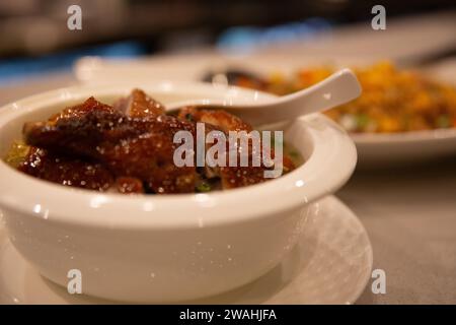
dist the white ceramic spoon seen at <287, 104> to the food in bowl seen at <131, 148>?
(A) 23.2 centimetres
(B) 11.0 centimetres
(C) 49.0 centimetres
(D) 103.5 centimetres
=> (B)
Please estimate the real-world length of the food in bowl seen at <131, 148>, taking its longest visible dimension.
(A) 7.5 centimetres
(B) 13.5 centimetres
(C) 43.9 centimetres
(D) 24.4 centimetres
=> (B)
